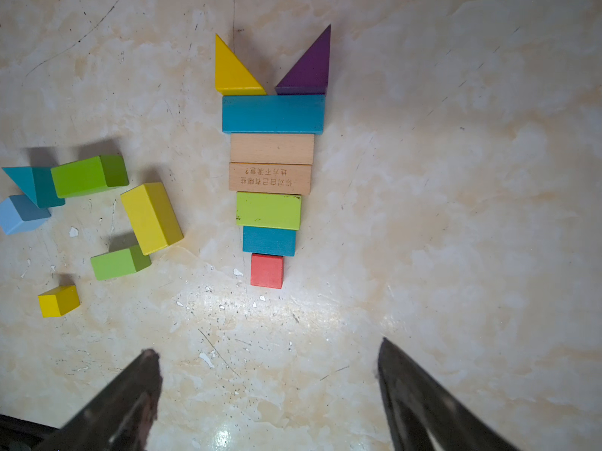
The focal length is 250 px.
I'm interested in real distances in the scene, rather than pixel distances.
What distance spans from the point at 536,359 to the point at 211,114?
0.358 metres

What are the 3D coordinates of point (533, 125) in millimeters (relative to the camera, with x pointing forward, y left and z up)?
(222, -180, 74)

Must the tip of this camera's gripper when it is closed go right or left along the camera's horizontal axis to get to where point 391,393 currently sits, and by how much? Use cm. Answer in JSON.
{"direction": "right", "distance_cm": 4.2}

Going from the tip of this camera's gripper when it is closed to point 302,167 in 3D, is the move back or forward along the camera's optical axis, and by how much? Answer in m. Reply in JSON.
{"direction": "forward", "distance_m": 0.126}

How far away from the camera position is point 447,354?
0.258 m

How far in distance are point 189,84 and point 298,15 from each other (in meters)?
0.114

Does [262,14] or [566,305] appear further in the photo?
[566,305]

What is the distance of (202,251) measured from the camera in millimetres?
256

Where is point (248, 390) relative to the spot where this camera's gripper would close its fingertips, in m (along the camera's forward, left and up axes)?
(0.184, 0.049, -0.123)

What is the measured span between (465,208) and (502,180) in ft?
0.109

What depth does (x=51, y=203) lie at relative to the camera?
0.790ft

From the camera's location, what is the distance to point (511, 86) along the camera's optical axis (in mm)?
218

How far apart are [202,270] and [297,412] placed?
6.92 inches

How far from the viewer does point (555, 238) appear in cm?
23.5

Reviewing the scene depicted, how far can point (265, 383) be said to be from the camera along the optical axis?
0.277 meters

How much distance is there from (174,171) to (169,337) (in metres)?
0.175

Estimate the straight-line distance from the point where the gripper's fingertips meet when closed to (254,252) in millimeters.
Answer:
148

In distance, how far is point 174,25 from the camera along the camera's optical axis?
221 millimetres

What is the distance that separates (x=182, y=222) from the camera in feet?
0.828

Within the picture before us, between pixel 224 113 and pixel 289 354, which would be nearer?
pixel 224 113

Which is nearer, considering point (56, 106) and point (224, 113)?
point (224, 113)

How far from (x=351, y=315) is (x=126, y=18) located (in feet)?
1.141

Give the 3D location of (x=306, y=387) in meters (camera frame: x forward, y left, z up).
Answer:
(0.274, -0.003, -0.159)

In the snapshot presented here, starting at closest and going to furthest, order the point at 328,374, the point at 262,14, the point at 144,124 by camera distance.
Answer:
1. the point at 262,14
2. the point at 144,124
3. the point at 328,374

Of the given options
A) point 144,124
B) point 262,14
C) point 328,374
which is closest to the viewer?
point 262,14

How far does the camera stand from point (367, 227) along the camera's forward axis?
0.794 ft

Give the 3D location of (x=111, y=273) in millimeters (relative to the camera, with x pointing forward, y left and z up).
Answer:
(241, 197, -47)
